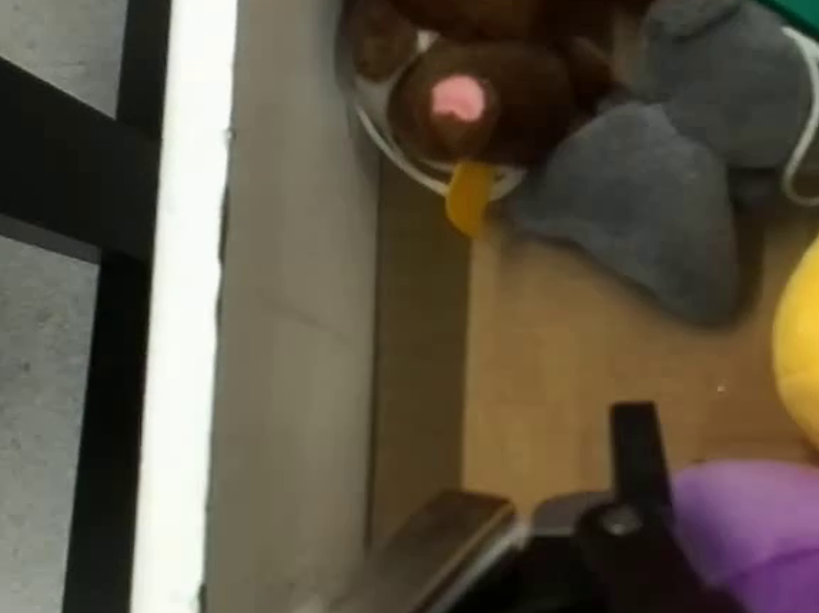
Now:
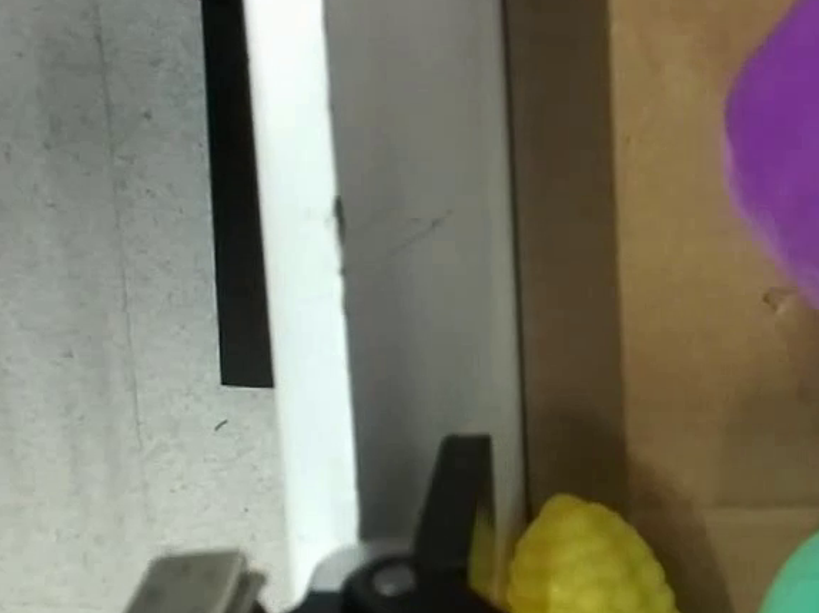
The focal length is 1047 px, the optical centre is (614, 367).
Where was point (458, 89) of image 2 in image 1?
[323, 462]
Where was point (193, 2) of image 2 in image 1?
[90, 266]
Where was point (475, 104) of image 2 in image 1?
[338, 471]
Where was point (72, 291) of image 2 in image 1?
out of view
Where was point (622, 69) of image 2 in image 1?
[473, 441]
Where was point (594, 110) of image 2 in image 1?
[445, 474]
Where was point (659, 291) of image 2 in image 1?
out of view
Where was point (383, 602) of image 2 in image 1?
on the gripper
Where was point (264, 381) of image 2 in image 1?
out of view
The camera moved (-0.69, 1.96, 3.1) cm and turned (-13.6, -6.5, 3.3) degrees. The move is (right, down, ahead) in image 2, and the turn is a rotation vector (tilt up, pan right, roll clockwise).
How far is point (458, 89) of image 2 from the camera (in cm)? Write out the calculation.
In image 1: (323, 462)
Lens distortion: small
Without the rotation = (323, 462) rotated by (13.6, 6.5, -3.3) degrees = (446, 226)
Shift in y = 226 - 89 = 137 px
Pixels from centre = 226 - 367 = -141 px
Depth = (focal length * move down - pixels from centre * move ahead) / shift = (1047 * 1.96 - (-141) * 3.1) / 137 = (2052.12 - (-437.1)) / 137 = 2489.22 / 137 = 18.2 cm
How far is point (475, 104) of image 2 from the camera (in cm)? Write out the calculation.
In image 1: (338, 471)
Lens distortion: small
Without the rotation = (338, 471) rotated by (13.6, 6.5, -3.3) degrees = (461, 234)
Shift in y = 234 - 104 = 130 px
Pixels from centre = 234 - 367 = -133 px
Depth = (focal length * move down - pixels from centre * move ahead) / shift = (1047 * 1.96 - (-133) * 3.1) / 130 = (2052.12 - (-412.3)) / 130 = 2464.42 / 130 = 19.0 cm
